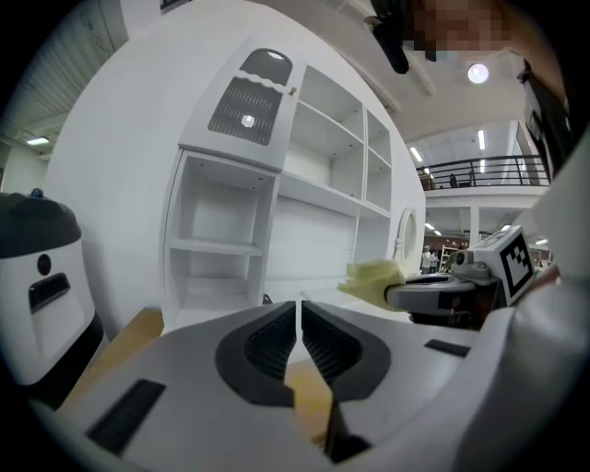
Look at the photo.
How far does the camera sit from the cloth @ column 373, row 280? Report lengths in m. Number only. 0.151
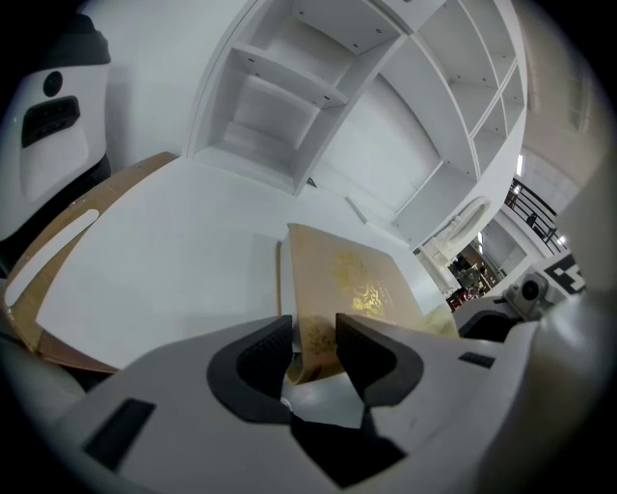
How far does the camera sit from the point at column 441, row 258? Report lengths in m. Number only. 1.063
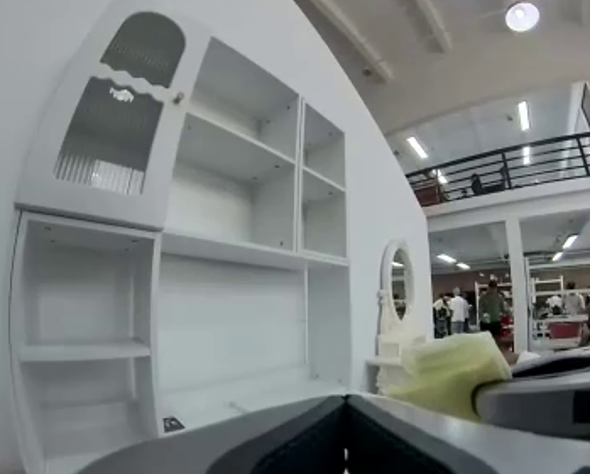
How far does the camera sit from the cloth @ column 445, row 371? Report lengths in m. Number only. 0.131
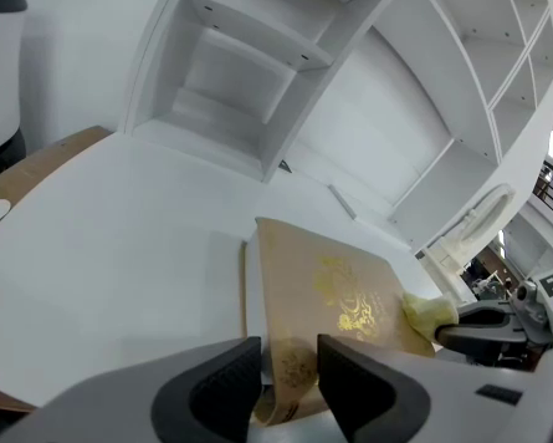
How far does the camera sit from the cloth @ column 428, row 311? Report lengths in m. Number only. 0.158
